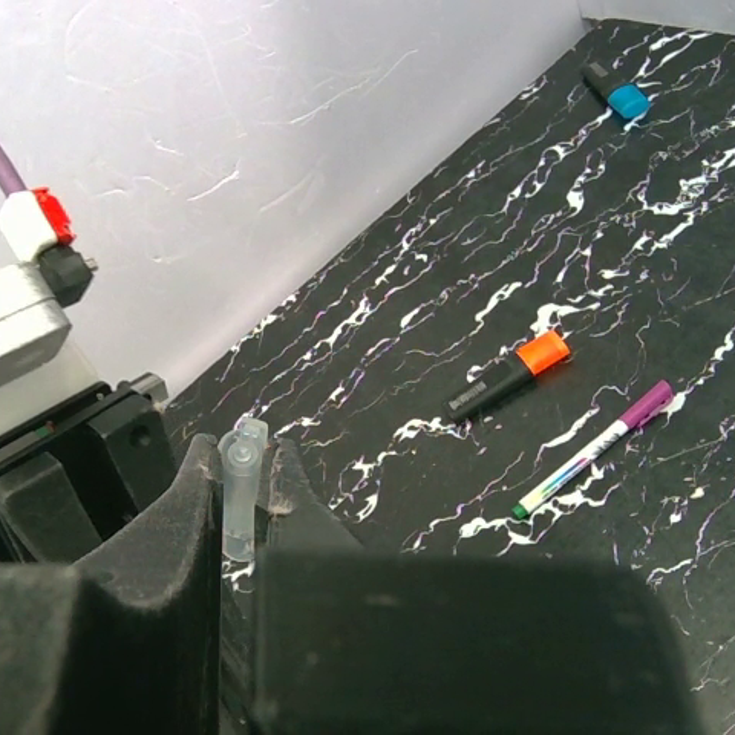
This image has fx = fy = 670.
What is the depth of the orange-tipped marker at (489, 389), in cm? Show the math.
Actual size ≈ 10.8 cm
Edges: (449, 419), (561, 339)
Size in pixels = √((561 − 449)² + (419 − 339)²) = 138 px
Distance from the camera = focal length × actual size / size in pixels = 670 × 10.8 / 138 = 52.4 cm
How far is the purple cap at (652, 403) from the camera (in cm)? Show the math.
Actual size ≈ 3.9 cm
Edges: (627, 425), (670, 388)
Size in pixels = √((670 − 627)² + (425 − 388)²) = 57 px
Distance from the camera = focal length × actual size / size in pixels = 670 × 3.9 / 57 = 45.8 cm
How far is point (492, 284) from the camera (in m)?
0.61
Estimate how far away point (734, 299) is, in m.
0.49
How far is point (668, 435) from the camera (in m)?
0.45
